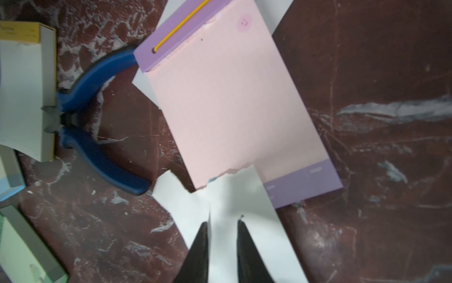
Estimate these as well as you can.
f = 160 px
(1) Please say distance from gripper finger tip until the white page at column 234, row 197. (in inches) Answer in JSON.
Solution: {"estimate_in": 1}
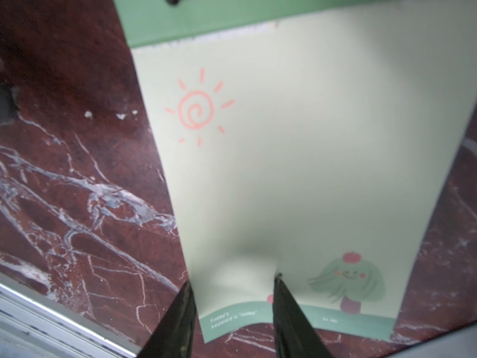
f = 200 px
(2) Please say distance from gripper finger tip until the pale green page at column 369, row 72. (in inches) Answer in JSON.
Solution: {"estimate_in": 4}
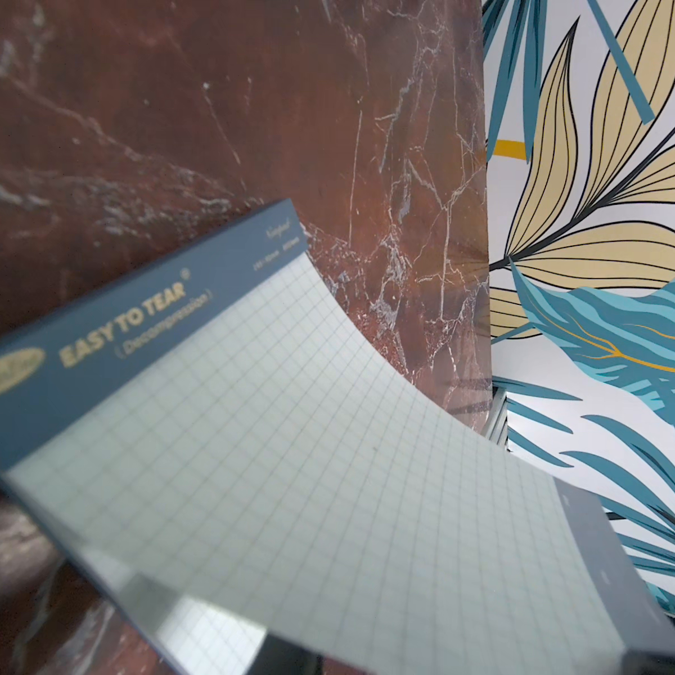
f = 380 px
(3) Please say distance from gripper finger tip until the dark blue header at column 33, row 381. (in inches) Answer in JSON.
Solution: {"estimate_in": 3}
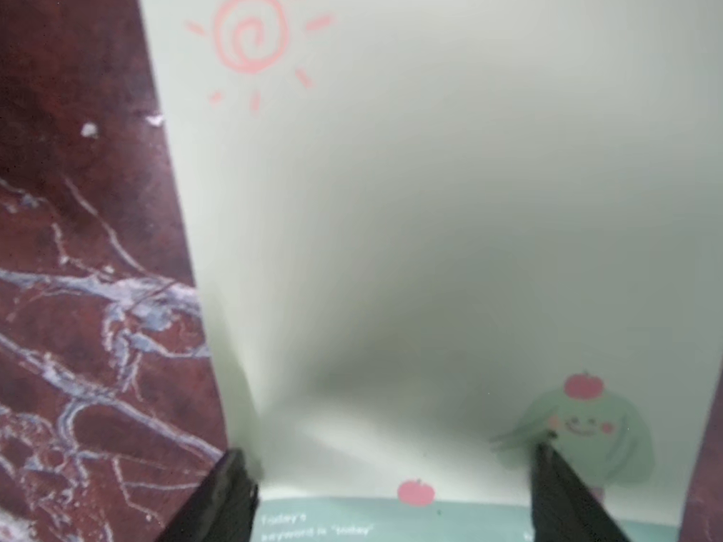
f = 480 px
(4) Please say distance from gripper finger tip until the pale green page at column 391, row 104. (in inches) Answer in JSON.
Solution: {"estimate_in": 3}
